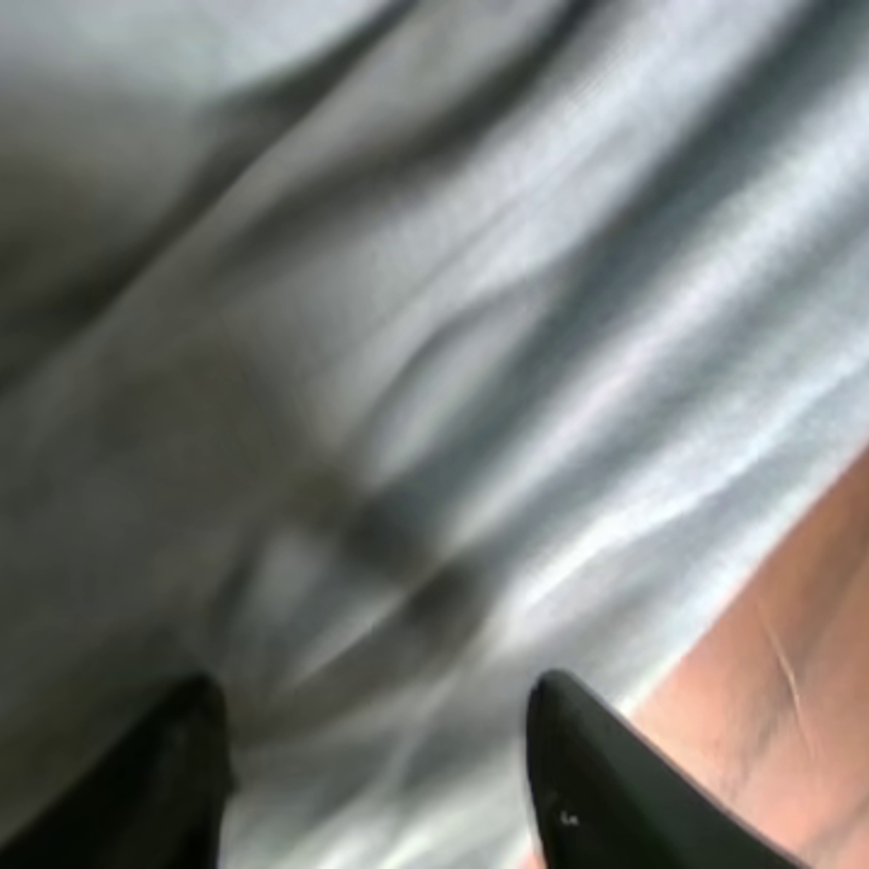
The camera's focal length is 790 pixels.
EE vertical move in image to aim at the cloth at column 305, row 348:
up
the cloth depth along approach from the fingertips (cm):
2
